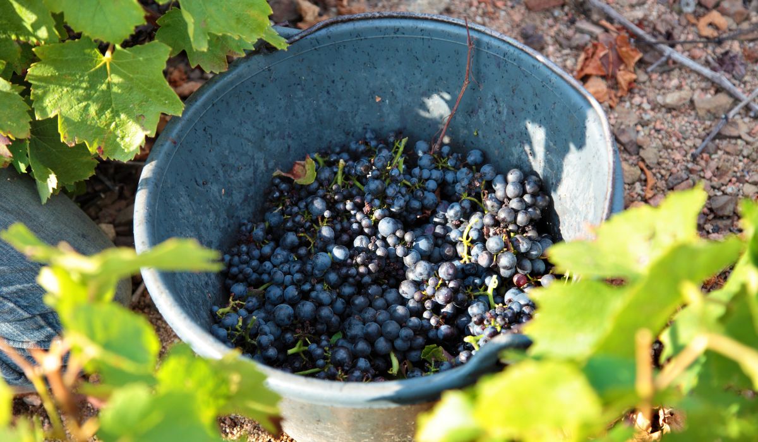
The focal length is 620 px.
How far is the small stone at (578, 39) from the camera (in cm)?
247.1
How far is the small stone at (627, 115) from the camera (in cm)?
232.6
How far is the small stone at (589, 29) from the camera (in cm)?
248.8
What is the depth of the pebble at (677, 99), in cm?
233.4
